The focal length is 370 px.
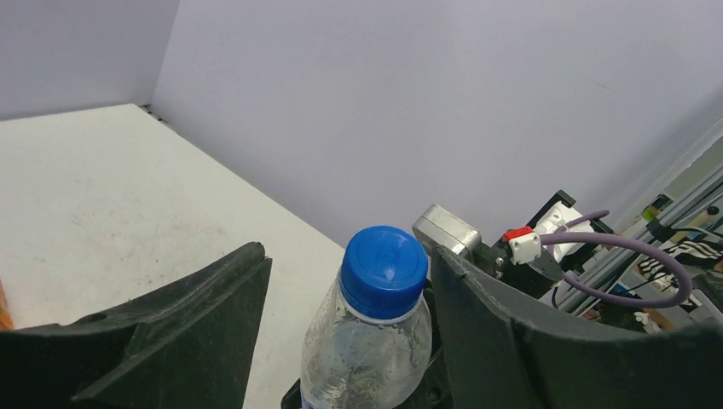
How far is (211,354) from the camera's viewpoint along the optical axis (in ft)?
0.306

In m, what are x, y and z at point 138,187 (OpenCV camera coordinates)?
(-0.387, -0.037, 0.642)

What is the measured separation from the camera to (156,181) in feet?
2.214

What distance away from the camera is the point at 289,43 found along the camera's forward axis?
75.1 cm

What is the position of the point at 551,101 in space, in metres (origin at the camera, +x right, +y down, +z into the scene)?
(0.361, -0.202, 0.689)

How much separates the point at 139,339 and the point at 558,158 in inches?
31.36

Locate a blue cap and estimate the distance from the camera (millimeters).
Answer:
(383, 268), 128 millimeters

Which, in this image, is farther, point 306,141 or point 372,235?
point 306,141

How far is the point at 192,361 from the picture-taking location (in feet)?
0.272

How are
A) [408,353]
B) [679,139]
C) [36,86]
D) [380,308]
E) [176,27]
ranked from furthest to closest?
[176,27], [679,139], [36,86], [408,353], [380,308]

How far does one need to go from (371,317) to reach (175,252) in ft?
1.740

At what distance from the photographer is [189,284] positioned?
97 millimetres

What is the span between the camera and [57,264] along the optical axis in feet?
1.532

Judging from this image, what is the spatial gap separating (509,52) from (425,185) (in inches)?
11.66

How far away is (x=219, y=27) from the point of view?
777 millimetres

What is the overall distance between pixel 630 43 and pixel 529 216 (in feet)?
1.148

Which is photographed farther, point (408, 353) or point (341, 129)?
point (341, 129)

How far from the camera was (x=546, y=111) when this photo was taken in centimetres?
69.6
